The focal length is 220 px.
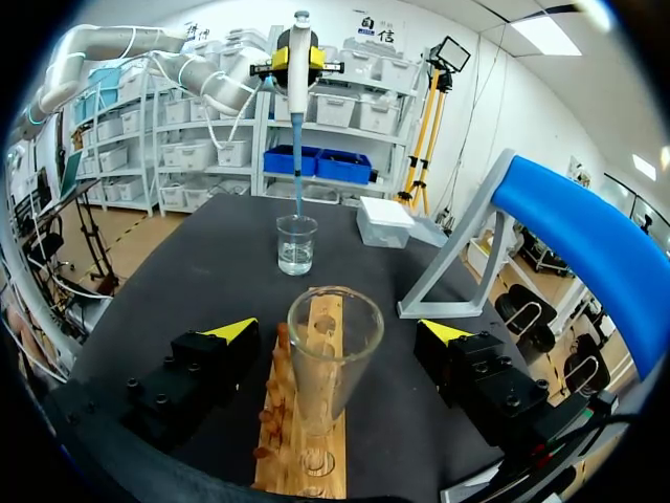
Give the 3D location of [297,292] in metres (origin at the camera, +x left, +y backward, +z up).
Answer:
(0.064, -0.330, -0.073)

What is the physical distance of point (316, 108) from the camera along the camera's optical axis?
1.470 m

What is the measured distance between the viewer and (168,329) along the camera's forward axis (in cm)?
21.5

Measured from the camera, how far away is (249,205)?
55.9 cm

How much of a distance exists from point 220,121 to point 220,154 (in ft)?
0.987

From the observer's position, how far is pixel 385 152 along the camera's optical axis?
2073mm

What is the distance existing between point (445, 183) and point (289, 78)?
2453mm

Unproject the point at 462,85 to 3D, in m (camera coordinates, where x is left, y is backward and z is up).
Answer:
(-1.314, -1.628, 1.710)

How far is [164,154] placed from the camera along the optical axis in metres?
1.518

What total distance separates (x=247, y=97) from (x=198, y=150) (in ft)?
4.789

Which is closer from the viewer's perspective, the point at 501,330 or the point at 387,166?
the point at 501,330

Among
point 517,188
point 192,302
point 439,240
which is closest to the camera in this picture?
point 517,188

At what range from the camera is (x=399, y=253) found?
47.1cm

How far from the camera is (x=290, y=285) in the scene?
1.114 ft

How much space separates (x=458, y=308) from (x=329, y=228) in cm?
32.9

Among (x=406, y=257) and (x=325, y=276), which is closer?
(x=325, y=276)

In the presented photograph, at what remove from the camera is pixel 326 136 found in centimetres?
200.1

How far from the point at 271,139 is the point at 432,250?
1.881 m

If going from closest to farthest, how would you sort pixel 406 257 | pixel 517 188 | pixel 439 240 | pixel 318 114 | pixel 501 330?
pixel 517 188
pixel 501 330
pixel 406 257
pixel 439 240
pixel 318 114

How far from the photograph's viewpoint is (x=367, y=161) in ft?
6.050

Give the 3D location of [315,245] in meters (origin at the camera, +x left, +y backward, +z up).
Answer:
(0.049, -0.448, -0.001)

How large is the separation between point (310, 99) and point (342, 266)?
56.72 inches

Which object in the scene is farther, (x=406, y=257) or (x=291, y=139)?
(x=291, y=139)
